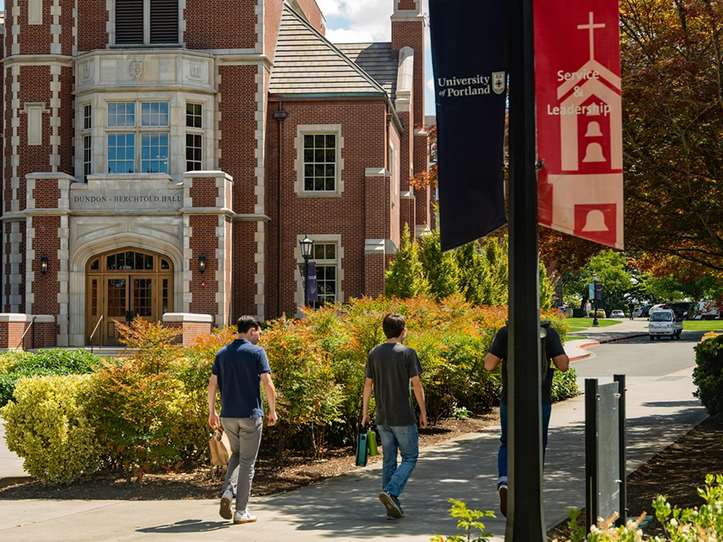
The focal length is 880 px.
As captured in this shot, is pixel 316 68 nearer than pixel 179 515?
No

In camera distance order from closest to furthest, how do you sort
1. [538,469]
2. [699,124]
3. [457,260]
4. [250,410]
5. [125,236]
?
[538,469]
[250,410]
[699,124]
[125,236]
[457,260]

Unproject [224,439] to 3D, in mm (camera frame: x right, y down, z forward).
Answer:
(-1232, 1520, 7941)

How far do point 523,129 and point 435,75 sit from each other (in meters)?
0.54

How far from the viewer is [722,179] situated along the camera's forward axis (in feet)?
32.7

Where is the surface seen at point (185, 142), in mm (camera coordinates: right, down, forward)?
(-5096, -3701, 25453)

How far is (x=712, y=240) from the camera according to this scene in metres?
10.6

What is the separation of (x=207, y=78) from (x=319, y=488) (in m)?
19.3

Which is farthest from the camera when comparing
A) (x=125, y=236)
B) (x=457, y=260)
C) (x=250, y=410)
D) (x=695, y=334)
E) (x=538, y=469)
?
(x=695, y=334)

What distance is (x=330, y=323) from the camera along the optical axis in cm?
1273

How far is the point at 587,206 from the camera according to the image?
434 cm

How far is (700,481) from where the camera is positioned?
28.3 feet

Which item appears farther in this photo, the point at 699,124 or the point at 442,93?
the point at 699,124

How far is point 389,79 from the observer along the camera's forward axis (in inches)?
1313

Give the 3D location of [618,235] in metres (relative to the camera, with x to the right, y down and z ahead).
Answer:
(1.26, -0.18, 4.33)

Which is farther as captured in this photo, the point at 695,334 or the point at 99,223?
the point at 695,334

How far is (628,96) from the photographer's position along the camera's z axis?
9336mm

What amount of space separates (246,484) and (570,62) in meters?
4.60

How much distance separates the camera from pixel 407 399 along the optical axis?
7.37 metres

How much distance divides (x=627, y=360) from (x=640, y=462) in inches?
812

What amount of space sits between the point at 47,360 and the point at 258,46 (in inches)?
477

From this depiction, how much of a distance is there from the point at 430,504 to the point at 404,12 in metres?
29.7

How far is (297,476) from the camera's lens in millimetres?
9523
